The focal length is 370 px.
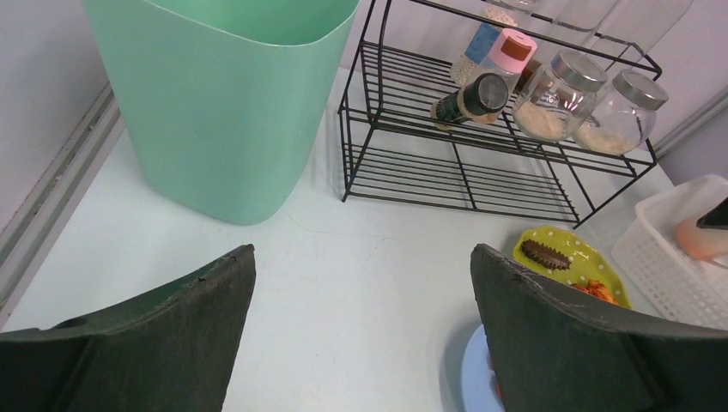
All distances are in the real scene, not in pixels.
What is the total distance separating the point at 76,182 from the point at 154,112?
216 millimetres

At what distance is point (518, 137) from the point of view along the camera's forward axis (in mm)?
503

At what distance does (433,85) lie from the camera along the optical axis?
0.778m

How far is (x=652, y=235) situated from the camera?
538 mm

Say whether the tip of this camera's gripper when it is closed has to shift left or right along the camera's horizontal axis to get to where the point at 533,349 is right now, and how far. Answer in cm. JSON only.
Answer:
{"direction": "right", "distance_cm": 4.4}

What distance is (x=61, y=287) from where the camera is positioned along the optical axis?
359 millimetres

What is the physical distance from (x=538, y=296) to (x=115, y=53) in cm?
35.6

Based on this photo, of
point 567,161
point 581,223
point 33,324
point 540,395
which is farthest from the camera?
point 581,223

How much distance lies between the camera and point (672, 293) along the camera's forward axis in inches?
21.58

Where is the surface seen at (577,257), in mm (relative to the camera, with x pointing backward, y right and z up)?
(-590, 339, -83)

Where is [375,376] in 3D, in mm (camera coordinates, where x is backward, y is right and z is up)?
(-398, 9, -184)

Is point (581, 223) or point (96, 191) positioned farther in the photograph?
point (581, 223)

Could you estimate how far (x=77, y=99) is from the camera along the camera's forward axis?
0.509 m

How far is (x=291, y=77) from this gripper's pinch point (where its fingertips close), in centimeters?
19.5

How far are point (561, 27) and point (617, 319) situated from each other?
1.961 feet

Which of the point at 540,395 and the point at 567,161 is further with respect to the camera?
the point at 567,161

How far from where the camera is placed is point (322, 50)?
29.5cm

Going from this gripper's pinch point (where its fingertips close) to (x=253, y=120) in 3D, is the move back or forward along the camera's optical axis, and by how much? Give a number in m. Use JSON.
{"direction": "forward", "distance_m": 0.166}

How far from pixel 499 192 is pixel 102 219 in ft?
1.901

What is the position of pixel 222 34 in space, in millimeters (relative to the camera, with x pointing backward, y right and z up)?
(-253, -99, 118)

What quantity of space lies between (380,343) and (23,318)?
34.6cm

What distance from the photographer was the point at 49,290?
355mm

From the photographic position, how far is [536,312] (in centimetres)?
9.2

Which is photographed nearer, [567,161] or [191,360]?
[191,360]

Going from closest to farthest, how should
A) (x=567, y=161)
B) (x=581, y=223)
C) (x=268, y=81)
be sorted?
(x=268, y=81) → (x=567, y=161) → (x=581, y=223)

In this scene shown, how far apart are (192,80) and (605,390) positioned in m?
0.317

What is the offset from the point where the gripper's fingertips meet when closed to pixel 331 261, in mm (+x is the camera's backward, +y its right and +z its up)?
(-318, -43, -50)
